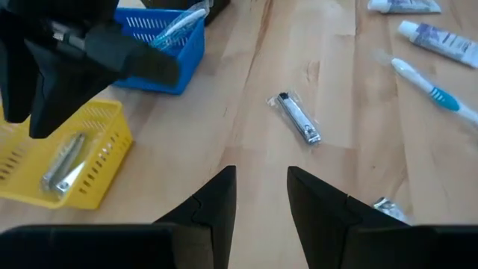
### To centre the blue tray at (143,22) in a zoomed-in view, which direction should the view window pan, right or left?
Left

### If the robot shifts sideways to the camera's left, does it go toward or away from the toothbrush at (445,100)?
Away from

